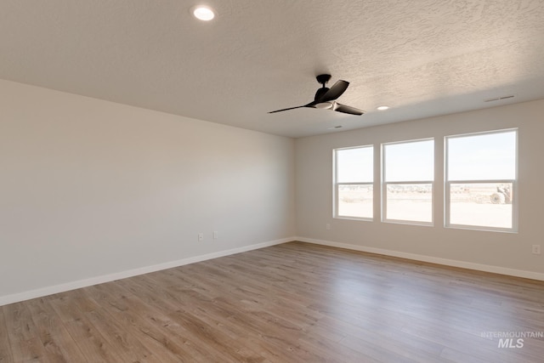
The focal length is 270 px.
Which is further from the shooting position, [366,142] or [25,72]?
[366,142]

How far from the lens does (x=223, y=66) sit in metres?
2.74

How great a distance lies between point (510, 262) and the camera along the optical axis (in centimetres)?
396

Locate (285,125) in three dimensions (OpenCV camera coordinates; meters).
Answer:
(0.25, -1.08, 5.27)

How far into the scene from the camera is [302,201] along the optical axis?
6.60m

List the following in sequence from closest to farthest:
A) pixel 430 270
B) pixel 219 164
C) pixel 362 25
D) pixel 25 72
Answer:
pixel 362 25 < pixel 25 72 < pixel 430 270 < pixel 219 164

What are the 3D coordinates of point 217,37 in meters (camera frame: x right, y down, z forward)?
(-0.44, -1.16, 2.22)

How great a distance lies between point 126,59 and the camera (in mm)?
2586

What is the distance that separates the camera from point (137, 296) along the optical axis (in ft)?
10.7

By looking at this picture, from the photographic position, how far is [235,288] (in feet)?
11.5

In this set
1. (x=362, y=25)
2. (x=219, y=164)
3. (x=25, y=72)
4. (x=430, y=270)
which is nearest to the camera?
(x=362, y=25)

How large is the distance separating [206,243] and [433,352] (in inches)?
147

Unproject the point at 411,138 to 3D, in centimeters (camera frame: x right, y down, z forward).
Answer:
(251, -76, 491)

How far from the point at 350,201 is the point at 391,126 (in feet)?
5.68

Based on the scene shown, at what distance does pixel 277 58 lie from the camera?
256 centimetres

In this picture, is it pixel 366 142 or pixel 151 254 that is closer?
pixel 151 254

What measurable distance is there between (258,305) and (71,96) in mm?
3508

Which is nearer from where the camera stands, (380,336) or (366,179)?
(380,336)

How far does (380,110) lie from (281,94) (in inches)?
67.7

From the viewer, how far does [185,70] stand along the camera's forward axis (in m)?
2.84

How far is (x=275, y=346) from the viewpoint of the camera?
2.22 m

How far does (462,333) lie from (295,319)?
1459 millimetres

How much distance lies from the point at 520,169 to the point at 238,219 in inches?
181
